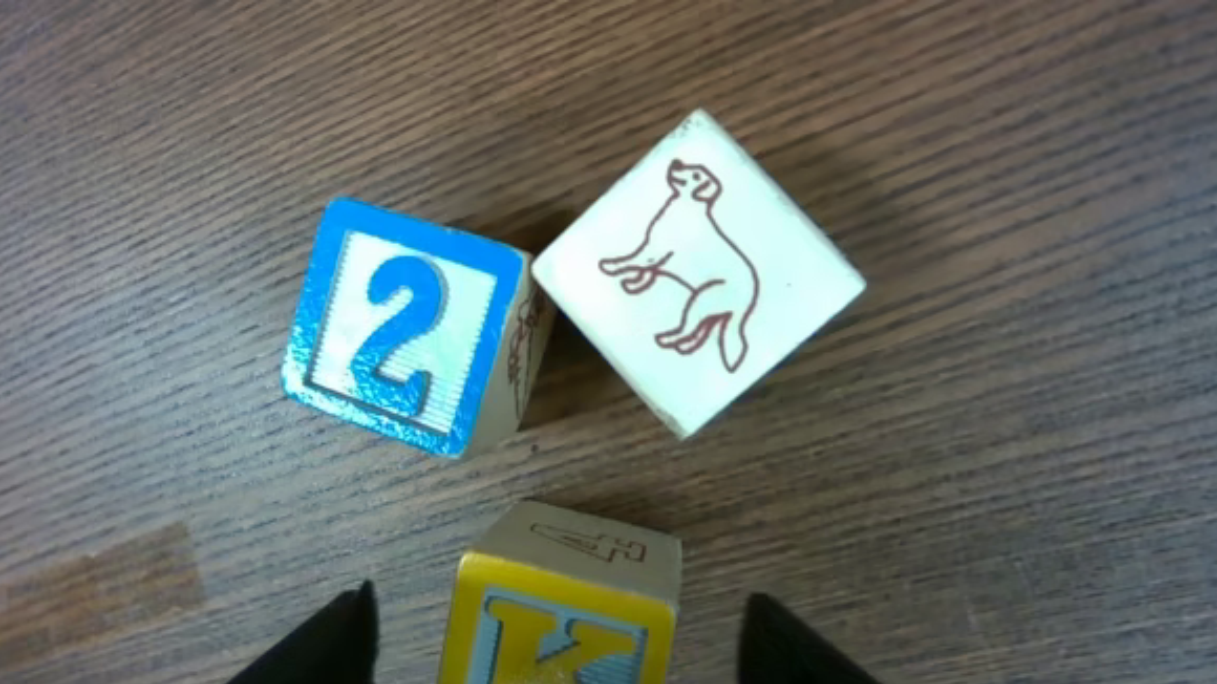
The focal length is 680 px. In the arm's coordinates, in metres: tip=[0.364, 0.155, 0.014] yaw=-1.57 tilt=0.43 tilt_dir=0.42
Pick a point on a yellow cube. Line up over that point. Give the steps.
Yellow cube: at (561, 620)
Spot straight below the gripper: (556, 625)
Offset right in the picture: about 0.002 m
Offset up in the picture: about 0.003 m
Picture right, in the arm's axes = (cos(yaw), sin(yaw)) = (cos(-1.57), sin(-1.57)) = (0.001, -1.000)
Picture up, in the arm's axes = (-sin(yaw), cos(yaw)) = (1.000, 0.001)
Move = offset right * picture right + offset up * picture up = 0.002 * (0.001, -1.000) + 0.003 * (1.000, 0.001) = (0.003, -0.002) m
Goal = tip + move = (0.364, 0.155) + (0.003, -0.002) = (0.367, 0.153) m
Length of the move = sqrt(0.003^2 + (-0.002)^2) = 0.004 m
Already lined up (within 0.02 m)? 0.004 < 0.02, so yes
